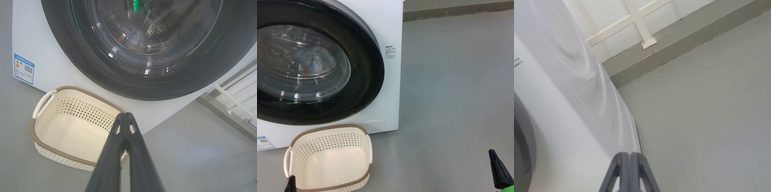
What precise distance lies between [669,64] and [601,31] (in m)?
0.355

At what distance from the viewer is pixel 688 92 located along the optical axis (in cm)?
98.2

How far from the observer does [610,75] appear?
118.1cm

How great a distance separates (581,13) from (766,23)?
2.633ft

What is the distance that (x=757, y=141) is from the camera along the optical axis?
0.649 m

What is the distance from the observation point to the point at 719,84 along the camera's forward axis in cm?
93.3

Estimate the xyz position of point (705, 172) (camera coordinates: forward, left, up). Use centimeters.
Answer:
(64.3, -15.9, -19.3)

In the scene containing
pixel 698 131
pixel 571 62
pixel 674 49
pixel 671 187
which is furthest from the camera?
pixel 674 49

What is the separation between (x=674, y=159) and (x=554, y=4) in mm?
513

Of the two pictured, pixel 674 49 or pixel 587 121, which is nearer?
pixel 587 121

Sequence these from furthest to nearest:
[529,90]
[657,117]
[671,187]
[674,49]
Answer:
[674,49] > [657,117] > [671,187] > [529,90]

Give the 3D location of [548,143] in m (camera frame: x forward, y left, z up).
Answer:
(0.464, 0.173, -0.089)

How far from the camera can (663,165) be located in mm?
723

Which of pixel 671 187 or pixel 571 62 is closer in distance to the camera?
pixel 571 62

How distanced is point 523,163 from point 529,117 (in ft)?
0.264

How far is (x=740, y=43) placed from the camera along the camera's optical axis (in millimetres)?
1108

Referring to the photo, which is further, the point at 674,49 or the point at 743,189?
the point at 674,49

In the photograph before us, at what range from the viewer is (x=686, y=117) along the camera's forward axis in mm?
861

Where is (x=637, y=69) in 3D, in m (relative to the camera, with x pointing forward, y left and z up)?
(1.210, 0.020, 0.118)

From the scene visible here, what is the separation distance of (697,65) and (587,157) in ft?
2.493

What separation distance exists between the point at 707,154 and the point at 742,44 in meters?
0.588

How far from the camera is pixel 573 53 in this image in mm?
581

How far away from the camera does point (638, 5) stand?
1229 mm
